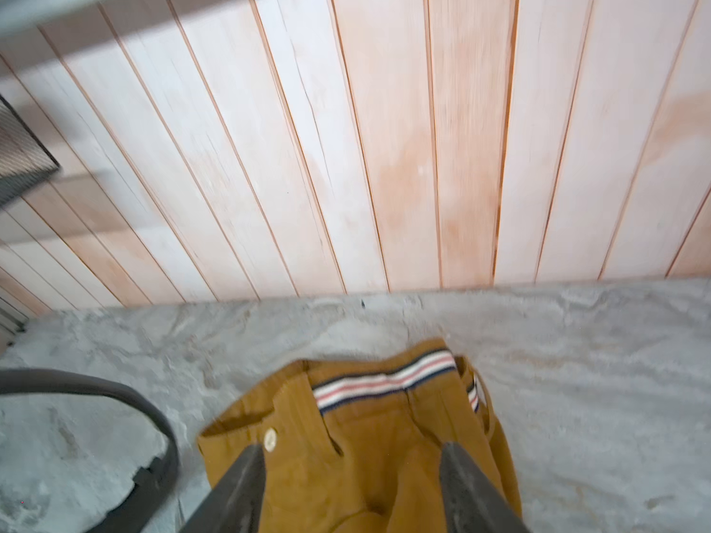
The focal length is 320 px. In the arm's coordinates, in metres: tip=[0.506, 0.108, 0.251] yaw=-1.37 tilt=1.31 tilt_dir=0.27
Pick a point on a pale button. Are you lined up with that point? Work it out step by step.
Pale button: pixel (273, 438)
Going straight down, the gripper lands: below the image
Gap right in the image: about -0.095 m
Gap up in the image: about 0.066 m
Image right, in the arm's axes = (cos(yaw), sin(yaw)) = (cos(-1.37), sin(-1.37)) = (0.199, -0.980)
Image up, in the arm's axes = (-sin(yaw), cos(yaw)) = (0.980, 0.199)
Move = gap right * image right + gap up * image up = -0.095 * (0.199, -0.980) + 0.066 * (0.980, 0.199) = (0.046, 0.106) m
Target = tip + move = (0.506, 0.108) + (0.046, 0.106) = (0.552, 0.214) m
Distance to move = sqrt(0.046^2 + 0.106^2) = 0.116 m
Lined up (within 0.02 m)? 0.116 >= 0.02, so no
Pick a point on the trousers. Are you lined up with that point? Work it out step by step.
Trousers: pixel (352, 426)
Going straight down, the gripper lands: below the image
Gap right in the image: about -0.030 m
Gap up in the image: about 0.062 m
Image right, in the arm's axes = (cos(yaw), sin(yaw)) = (cos(-1.37), sin(-1.37)) = (0.199, -0.980)
Image up, in the arm's axes = (-sin(yaw), cos(yaw)) = (0.980, 0.199)
Move = gap right * image right + gap up * image up = -0.030 * (0.199, -0.980) + 0.062 * (0.980, 0.199) = (0.055, 0.042) m
Target = tip + move = (0.506, 0.108) + (0.055, 0.042) = (0.561, 0.150) m
Distance to move = sqrt(0.055^2 + 0.042^2) = 0.069 m
Lined up (within 0.02 m)? 0.069 >= 0.02, so no
